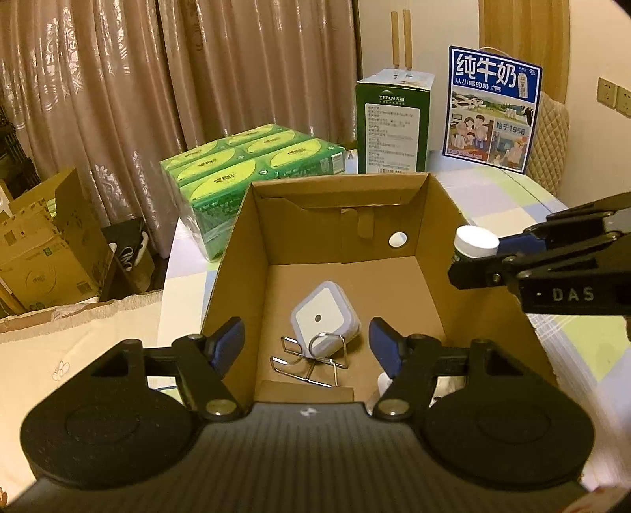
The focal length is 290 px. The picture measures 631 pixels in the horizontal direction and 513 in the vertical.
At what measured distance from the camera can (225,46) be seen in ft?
3.49

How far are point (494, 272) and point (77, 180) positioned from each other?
3.661 feet

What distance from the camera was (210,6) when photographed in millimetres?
898

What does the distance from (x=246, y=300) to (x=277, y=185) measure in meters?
0.13

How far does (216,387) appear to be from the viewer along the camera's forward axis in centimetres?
6.8

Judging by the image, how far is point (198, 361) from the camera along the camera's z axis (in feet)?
0.27

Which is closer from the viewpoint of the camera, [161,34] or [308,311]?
[308,311]

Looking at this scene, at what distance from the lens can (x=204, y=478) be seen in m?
0.04

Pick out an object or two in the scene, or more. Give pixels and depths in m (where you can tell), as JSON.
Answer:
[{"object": "blue milk poster", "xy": [493, 111], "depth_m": 0.523}, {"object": "tall green carton", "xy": [391, 126], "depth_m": 0.452}, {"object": "white cap", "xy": [473, 243], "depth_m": 0.162}, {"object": "bent wire holder", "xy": [312, 361]}, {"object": "open cardboard box", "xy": [339, 186], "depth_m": 0.322}]

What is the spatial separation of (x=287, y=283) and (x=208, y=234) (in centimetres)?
12.8

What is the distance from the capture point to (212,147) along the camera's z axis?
52.2cm

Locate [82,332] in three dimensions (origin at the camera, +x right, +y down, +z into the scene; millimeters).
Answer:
(-656, 236, 642)

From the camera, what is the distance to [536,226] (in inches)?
6.01

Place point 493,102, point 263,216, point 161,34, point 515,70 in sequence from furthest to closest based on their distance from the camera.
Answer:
1. point 161,34
2. point 493,102
3. point 515,70
4. point 263,216

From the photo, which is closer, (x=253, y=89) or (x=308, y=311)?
(x=308, y=311)

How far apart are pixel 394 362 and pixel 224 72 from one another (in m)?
1.40

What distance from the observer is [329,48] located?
118.6 cm

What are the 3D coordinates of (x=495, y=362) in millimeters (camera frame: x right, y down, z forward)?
(60, 36, 77)
